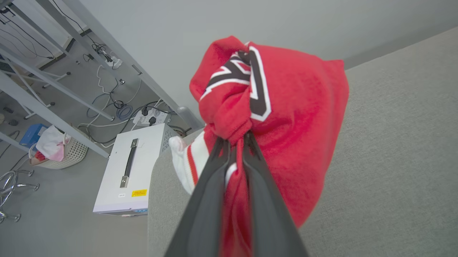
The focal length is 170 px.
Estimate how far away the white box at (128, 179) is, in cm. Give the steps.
Real span ≈ 35.3 cm
Edges: (115, 214), (151, 125)
Span in pixels = √((151 − 115)² + (214 − 125)²) = 96 px
Distance from the camera = focal length × real span ÷ span in pixels = 170 × 35.3 ÷ 96 = 62.5 cm
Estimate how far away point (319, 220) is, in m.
0.244
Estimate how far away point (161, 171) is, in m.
0.402
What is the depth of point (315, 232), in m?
0.239
